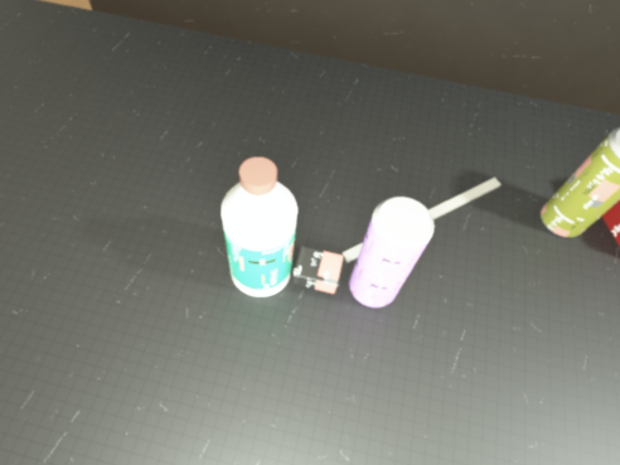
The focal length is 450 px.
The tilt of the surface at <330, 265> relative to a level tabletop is 0 deg.
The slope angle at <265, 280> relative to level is 90 deg.
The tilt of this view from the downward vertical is 33 deg.
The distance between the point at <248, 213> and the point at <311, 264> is 13.3 cm.
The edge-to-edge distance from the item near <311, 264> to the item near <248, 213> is 0.4 cm.
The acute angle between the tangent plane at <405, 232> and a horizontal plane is 0 deg.
